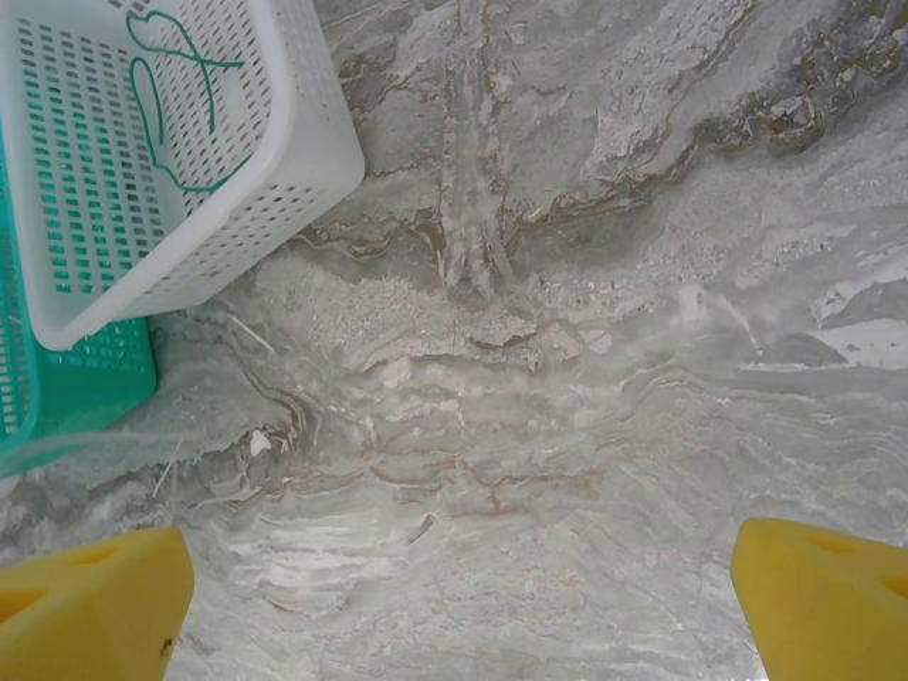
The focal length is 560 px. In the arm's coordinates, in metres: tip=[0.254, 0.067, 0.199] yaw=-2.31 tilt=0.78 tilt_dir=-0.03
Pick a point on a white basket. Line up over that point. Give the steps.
White basket: at (118, 244)
Where the gripper would land: (685, 458)
Gap right in the picture ~ -0.381 m
Gap up in the picture ~ 0.151 m
Picture right, in the arm's axes = (cos(yaw), sin(yaw)) = (cos(-2.31), sin(-2.31)) = (-0.674, -0.739)
Picture up, in the arm's axes = (-sin(yaw), cos(yaw)) = (0.739, -0.674)
Move = gap right * picture right + gap up * picture up = -0.381 * (-0.674, -0.739) + 0.151 * (0.739, -0.674) = (0.368, 0.180) m
Goal = tip + move = (0.254, 0.067) + (0.368, 0.180) = (0.622, 0.247) m
Distance to move = sqrt(0.368**2 + 0.180**2) = 0.410 m
Lined up to begin with (within 0.02 m)? 0.410 >= 0.02, so no
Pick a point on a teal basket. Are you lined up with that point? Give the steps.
Teal basket: at (58, 396)
Where the gripper would land: (685, 458)
Gap right in the picture ~ -0.377 m
Gap up in the picture ~ 0.037 m
Picture right, in the arm's axes = (cos(yaw), sin(yaw)) = (cos(-2.31), sin(-2.31)) = (-0.674, -0.739)
Picture up, in the arm's axes = (-sin(yaw), cos(yaw)) = (0.739, -0.674)
Move = gap right * picture right + gap up * picture up = -0.377 * (-0.674, -0.739) + 0.037 * (0.739, -0.674) = (0.281, 0.254) m
Goal = tip + move = (0.254, 0.067) + (0.281, 0.254) = (0.535, 0.321) m
Distance to move = sqrt(0.281**2 + 0.254**2) = 0.379 m
Lined up (within 0.02 m)? 0.379 >= 0.02, so no
